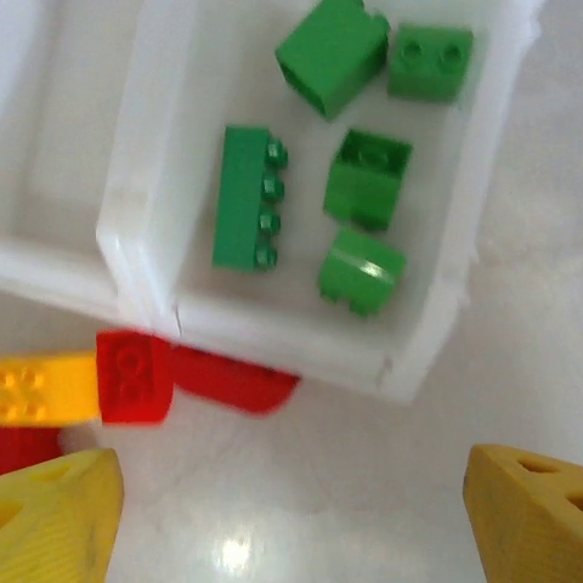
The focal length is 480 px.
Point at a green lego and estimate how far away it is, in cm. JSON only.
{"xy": [254, 154], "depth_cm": 20.8}
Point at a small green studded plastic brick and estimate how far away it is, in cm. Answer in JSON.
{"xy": [429, 63], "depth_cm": 19.6}
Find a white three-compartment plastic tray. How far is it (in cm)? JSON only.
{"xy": [64, 122], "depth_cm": 26.1}
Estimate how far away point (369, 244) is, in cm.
20.4
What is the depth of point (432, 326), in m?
0.160
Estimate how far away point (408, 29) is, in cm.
19.7
